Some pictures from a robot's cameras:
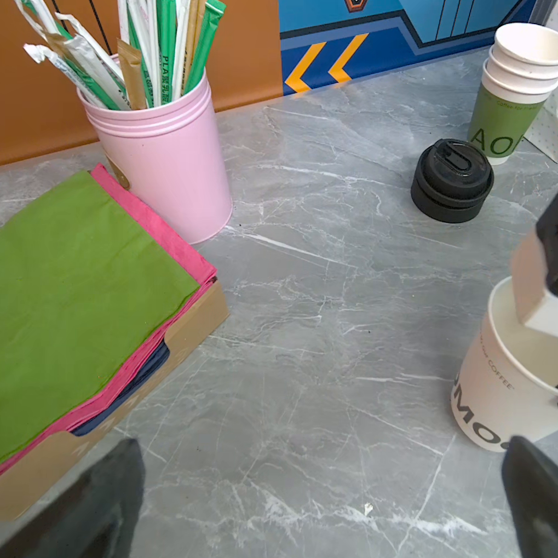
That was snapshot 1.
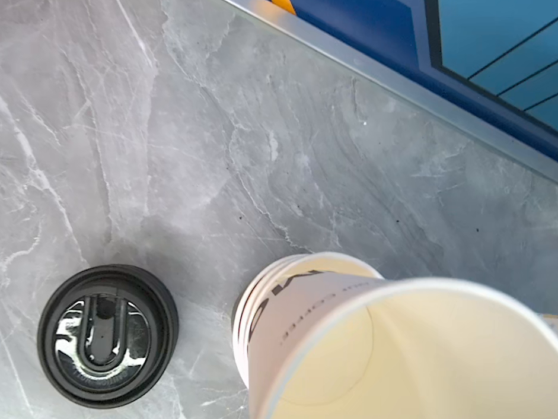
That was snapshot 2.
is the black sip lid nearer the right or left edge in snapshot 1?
right
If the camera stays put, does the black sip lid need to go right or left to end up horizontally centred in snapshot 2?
right
